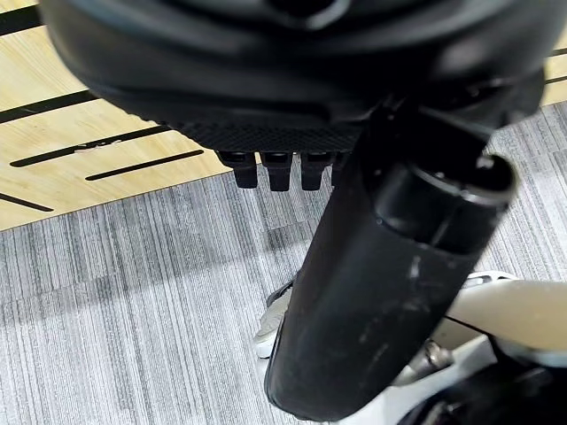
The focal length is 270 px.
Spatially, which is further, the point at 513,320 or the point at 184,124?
the point at 513,320

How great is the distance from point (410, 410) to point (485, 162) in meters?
0.106

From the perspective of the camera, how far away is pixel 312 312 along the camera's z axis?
0.086 meters

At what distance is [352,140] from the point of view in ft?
0.247

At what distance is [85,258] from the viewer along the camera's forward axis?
24.60 inches

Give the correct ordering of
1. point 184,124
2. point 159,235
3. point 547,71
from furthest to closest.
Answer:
point 159,235, point 547,71, point 184,124

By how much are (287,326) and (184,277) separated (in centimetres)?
60.1

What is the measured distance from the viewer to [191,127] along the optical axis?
71 mm

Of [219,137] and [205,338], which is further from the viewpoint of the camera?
[205,338]

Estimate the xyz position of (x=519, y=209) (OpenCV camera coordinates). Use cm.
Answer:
(58.9, -3.8, 71.1)

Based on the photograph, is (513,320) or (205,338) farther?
(205,338)

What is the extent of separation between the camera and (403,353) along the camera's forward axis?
7.8 centimetres

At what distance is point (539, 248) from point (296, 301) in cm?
87.5

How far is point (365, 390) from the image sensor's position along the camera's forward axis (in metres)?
0.086

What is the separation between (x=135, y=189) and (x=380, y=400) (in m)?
0.592

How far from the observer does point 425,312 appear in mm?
70

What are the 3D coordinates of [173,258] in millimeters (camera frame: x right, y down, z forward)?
(-294, 82, 638)

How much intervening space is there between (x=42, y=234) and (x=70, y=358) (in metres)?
0.292

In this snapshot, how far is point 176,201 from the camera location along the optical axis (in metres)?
0.659

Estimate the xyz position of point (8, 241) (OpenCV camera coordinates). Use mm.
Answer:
(-674, 41, 618)

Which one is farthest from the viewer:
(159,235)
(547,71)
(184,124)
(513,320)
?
(159,235)

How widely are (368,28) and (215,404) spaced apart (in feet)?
2.388

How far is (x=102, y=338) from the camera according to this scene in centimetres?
60.1
